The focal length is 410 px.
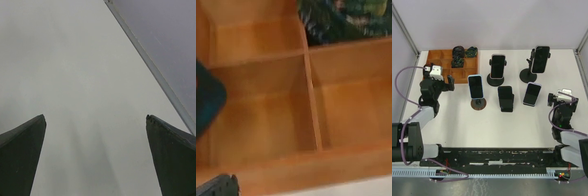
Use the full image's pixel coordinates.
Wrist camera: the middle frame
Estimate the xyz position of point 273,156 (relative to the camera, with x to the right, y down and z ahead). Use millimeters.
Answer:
(-14, 44, 314)

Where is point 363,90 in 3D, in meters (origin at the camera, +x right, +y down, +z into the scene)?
(0.058, -0.006, 0.336)

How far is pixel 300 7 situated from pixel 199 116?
4.65 inches

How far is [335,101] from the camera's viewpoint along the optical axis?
13.14 inches

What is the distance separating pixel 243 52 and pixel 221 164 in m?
0.106

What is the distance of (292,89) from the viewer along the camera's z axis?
33.8 centimetres

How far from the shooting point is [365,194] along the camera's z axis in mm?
291

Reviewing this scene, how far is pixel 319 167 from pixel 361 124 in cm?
6.7

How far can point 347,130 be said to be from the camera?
12.49 inches

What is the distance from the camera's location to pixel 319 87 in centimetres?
34.2

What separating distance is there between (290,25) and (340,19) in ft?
0.296

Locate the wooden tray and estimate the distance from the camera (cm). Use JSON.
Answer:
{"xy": [381, 154], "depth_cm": 26.4}

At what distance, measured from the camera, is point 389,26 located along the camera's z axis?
1.021 ft

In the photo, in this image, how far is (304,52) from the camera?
0.308m

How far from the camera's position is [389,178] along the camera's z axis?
0.295m
